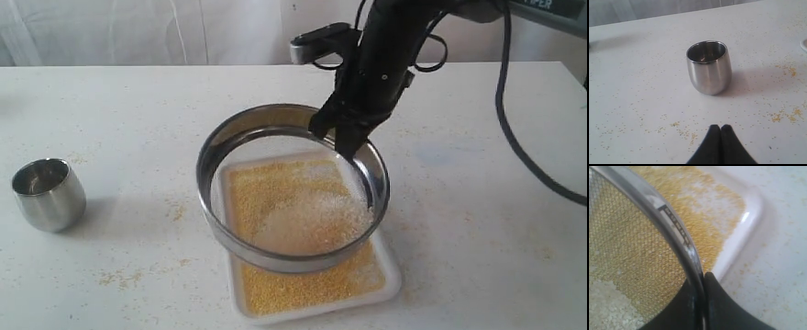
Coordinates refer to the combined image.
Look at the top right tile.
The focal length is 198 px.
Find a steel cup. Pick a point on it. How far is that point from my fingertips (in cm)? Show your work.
Where the fingertips would meet: at (720, 139), depth ≈ 12.0 cm
Steel cup: at (709, 66), depth ≈ 30.5 cm
Ahead = object depth − fingertip depth = 30.5 − 12.0 = 18.5 cm
Right of the fingertips ≈ -1.4 cm
Down from the fingertips ≈ -6.1 cm
Straight-line distance = √(ahead² + right² + down²) = √(18.5² + (-1.4)² + (-6.1)²) = 19.5 cm
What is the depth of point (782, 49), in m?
0.437
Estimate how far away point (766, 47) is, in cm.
45.1
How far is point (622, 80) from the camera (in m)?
0.417
